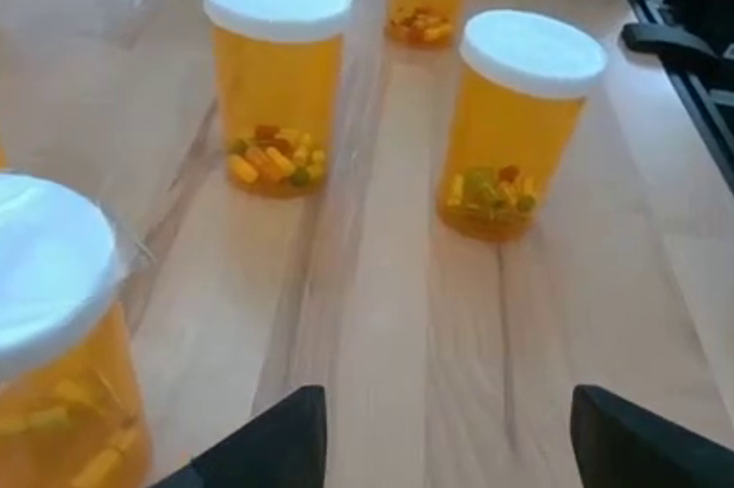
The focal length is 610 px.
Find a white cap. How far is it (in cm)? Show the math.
Pixel: (528, 51)
Opposite edges: (465, 35), (600, 73)
Span in the image = √((600 - 465)² + (73 - 35)²) = 140 px
Actual span ≈ 4.2 cm
Distance from the camera = focal length · actual span / span in the image = 610 · 4.2 / 140 = 18.3 cm
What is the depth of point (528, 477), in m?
0.158
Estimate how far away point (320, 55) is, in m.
0.185
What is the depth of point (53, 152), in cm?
21.8
